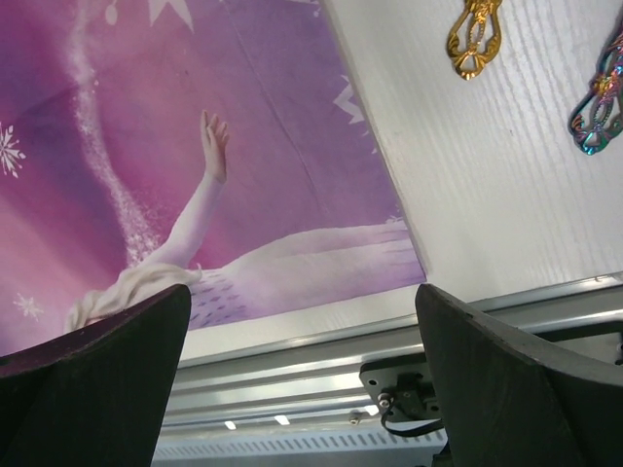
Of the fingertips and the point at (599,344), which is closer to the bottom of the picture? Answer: the point at (599,344)
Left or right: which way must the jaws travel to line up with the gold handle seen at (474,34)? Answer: right
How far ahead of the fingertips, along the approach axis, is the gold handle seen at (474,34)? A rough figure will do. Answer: 12 cm
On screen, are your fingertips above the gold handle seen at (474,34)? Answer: no
